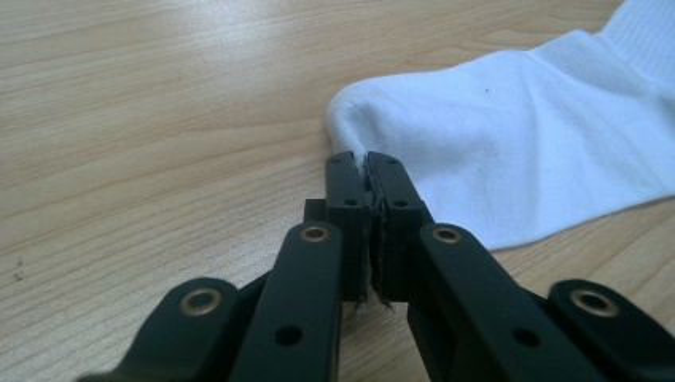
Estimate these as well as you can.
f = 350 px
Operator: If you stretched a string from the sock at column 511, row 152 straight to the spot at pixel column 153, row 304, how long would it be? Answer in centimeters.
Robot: 12.2
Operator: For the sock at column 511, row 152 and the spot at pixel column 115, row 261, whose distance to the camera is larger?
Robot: sock at column 511, row 152
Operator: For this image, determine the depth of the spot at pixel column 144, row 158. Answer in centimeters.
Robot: 11.2
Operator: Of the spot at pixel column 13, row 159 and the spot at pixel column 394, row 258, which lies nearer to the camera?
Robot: spot at pixel column 394, row 258
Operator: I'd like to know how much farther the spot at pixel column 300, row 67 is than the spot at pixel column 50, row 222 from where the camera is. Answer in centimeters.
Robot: 4.0
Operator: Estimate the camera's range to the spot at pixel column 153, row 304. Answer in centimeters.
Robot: 9.3
